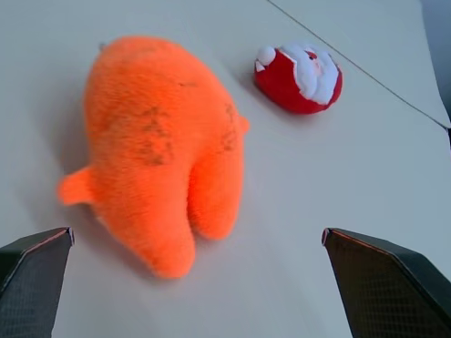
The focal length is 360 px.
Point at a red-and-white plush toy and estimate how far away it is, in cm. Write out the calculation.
Location: (299, 76)
Edge pixels: (254, 75), (342, 82)
Apparent span = √((342 − 254)² + (82 − 75)²) = 88 px
Actual span ≈ 6.9 cm
Depth = focal length × actual span / apparent span = 360 × 6.9 / 88 = 28.2 cm
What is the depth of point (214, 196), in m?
0.178
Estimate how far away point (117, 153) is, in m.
0.149
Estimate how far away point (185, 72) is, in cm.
15.5
